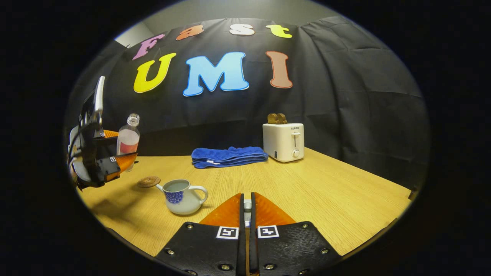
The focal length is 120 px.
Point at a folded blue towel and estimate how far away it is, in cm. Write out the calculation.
Pixel: (229, 156)
Opposite edges: (191, 158), (268, 155)
Apparent span = √((268 − 191)² + (158 − 155)²) = 77 px
Actual span ≈ 33.8 cm
Depth = focal length × actual span ÷ apparent span = 120 × 33.8 ÷ 77 = 52.7 cm
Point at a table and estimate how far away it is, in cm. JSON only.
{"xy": [326, 199], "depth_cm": 19.1}
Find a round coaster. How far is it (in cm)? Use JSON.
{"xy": [149, 181], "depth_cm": 29.8}
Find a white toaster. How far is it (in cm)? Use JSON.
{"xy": [283, 142], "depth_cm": 45.2}
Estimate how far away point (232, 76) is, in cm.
60.9
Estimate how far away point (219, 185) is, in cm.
32.1
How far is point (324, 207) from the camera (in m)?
0.17
